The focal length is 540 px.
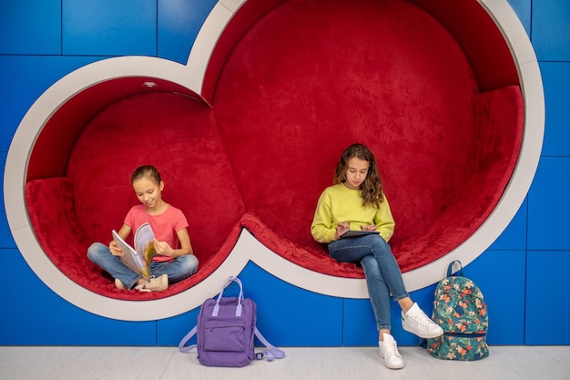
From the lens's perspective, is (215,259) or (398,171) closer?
(215,259)

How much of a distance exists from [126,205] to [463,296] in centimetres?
200

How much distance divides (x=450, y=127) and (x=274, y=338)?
1.64m

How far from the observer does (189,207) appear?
3320mm

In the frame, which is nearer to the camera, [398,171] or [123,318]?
[123,318]

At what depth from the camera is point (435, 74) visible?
3.28 metres

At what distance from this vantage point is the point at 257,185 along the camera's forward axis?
3352mm

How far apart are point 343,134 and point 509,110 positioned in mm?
952

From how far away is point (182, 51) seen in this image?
2826mm

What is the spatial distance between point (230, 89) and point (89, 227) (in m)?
1.20

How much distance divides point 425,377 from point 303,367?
1.80ft

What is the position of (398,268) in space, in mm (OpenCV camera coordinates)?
(561, 388, 2688)

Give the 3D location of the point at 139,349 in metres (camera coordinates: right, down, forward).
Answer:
(-0.73, 0.80, 2.73)

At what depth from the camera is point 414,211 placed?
3.34m

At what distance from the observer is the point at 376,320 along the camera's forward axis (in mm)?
2703

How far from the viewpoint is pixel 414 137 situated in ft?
10.9

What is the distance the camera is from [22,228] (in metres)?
2.80

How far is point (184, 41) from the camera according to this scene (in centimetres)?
283

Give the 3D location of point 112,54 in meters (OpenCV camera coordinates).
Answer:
(-0.90, -0.71, 2.82)

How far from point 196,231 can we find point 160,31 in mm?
1188
